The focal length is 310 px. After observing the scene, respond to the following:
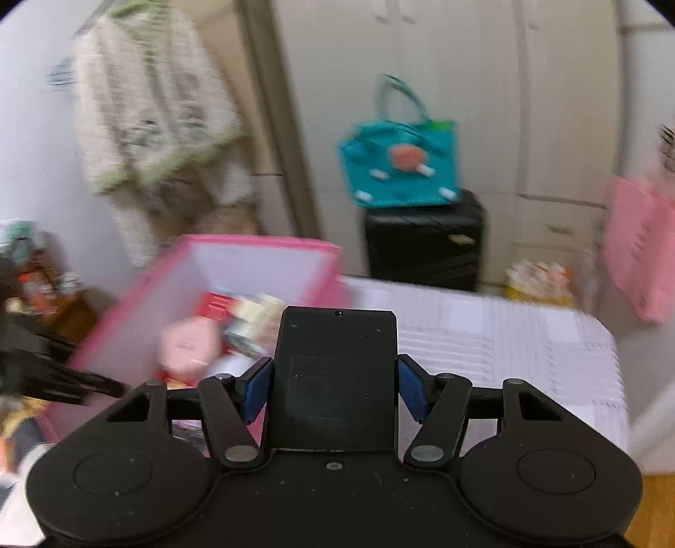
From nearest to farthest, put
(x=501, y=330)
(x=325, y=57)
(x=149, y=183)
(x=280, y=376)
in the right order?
1. (x=280, y=376)
2. (x=501, y=330)
3. (x=325, y=57)
4. (x=149, y=183)

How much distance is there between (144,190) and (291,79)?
603mm

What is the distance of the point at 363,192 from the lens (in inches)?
33.16

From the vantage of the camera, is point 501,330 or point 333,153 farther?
point 333,153

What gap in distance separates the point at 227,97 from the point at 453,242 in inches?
35.05

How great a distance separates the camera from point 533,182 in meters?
0.822

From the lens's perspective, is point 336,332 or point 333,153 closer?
point 336,332

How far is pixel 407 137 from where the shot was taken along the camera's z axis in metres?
0.707

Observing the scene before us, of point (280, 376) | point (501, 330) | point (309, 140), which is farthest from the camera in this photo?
point (309, 140)

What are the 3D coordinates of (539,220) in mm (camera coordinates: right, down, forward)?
(701, -237, 893)

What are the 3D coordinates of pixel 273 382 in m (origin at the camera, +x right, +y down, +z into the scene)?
(-0.022, 0.034, 0.113)

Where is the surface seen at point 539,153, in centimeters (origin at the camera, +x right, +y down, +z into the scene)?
(63.3, -42.0, 75.4)

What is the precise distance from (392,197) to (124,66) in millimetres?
919

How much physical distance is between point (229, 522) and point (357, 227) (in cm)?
112.7

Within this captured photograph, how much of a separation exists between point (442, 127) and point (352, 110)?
28.0 centimetres

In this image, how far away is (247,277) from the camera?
0.372m

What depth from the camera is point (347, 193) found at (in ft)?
3.432

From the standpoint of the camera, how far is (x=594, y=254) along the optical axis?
2.557 ft

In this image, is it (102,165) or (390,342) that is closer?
(390,342)

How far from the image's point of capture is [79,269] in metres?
1.140

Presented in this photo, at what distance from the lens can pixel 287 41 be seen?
74.1cm

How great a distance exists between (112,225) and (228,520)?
1.681 meters

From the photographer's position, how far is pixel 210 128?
3.084 feet
